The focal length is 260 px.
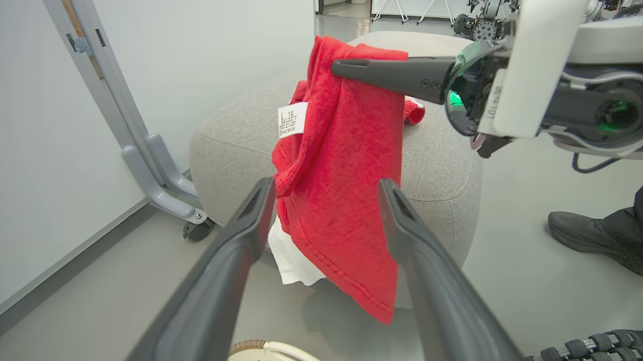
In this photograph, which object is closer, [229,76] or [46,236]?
[46,236]

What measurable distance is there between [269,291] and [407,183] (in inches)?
16.28

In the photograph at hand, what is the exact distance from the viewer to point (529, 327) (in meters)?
0.524

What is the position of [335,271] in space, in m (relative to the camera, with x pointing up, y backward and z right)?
(-0.082, -0.234, 0.013)

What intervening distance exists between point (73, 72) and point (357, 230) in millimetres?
660

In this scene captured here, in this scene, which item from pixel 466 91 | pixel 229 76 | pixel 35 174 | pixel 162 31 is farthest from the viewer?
pixel 229 76

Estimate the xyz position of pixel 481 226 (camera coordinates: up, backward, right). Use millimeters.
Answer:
(-129, -725, 451)

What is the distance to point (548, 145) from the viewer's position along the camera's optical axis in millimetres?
1019

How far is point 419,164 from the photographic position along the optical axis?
37.9cm

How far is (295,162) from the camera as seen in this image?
0.660 ft

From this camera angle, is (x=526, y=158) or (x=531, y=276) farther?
(x=526, y=158)

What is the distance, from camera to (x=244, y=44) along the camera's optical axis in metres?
0.884

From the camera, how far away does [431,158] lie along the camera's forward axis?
38.6cm

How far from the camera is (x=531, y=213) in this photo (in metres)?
0.757

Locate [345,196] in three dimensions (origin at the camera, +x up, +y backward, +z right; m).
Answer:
(-0.013, -0.206, 0.020)

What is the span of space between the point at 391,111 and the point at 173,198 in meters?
0.716

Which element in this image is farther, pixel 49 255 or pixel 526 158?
pixel 526 158

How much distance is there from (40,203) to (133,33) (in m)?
0.424

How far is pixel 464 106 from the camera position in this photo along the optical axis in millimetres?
156

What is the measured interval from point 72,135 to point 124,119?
0.118 metres

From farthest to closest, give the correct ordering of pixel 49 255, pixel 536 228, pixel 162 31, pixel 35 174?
pixel 536 228
pixel 162 31
pixel 49 255
pixel 35 174

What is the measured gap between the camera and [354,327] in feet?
1.757

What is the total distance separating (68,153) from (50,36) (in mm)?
233
